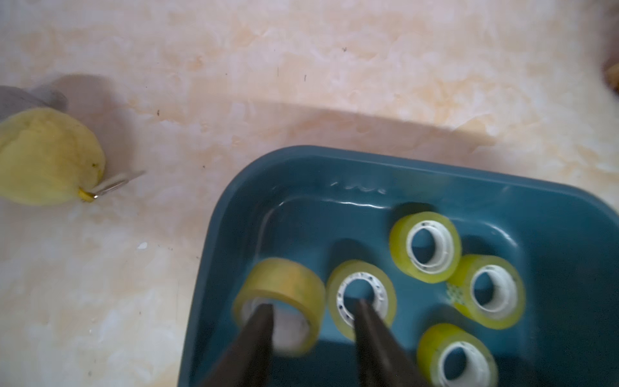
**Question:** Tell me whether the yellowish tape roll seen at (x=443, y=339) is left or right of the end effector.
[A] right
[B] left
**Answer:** A

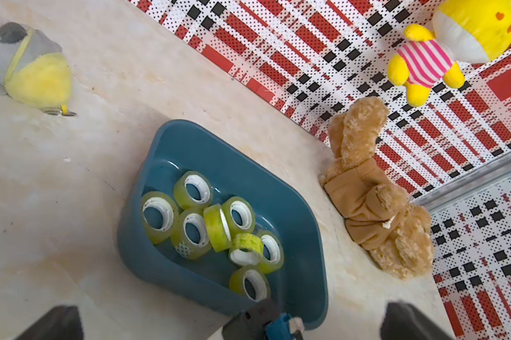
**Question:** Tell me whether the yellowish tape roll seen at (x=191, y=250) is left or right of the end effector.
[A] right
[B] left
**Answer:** B

